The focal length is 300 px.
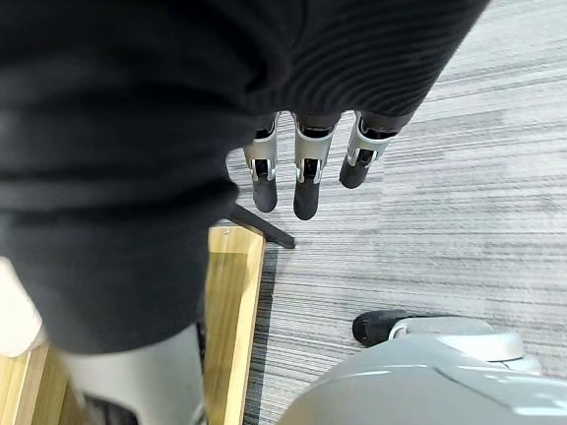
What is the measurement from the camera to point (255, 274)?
0.559 meters

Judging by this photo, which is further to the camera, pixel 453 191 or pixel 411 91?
pixel 453 191

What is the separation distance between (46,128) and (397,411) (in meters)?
0.101

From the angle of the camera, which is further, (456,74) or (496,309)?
(456,74)

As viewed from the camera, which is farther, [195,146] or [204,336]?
[204,336]

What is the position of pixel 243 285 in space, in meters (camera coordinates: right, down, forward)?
(-0.075, 0.138, 0.555)

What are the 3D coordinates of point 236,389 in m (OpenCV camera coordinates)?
(-0.082, 0.311, 0.510)

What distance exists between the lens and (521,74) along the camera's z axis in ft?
1.772

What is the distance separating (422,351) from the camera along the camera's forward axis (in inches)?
4.51

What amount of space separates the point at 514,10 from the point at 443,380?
770 mm

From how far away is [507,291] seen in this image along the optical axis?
1.508 feet

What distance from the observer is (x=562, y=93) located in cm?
50.3

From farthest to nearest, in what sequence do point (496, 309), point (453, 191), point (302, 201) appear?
point (453, 191) > point (496, 309) > point (302, 201)

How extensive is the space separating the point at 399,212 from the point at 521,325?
0.253 m

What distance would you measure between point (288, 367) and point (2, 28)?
25.06 inches

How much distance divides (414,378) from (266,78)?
10.1 cm

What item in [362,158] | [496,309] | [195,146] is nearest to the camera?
[195,146]

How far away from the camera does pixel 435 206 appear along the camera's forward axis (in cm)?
53.7

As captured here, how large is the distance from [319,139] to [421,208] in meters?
0.482

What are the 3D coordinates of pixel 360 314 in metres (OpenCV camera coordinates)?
(0.143, 0.188, 0.541)

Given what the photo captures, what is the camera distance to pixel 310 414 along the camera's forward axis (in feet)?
0.313

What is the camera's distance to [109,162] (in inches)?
1.56

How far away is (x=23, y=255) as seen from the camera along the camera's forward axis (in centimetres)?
4.2
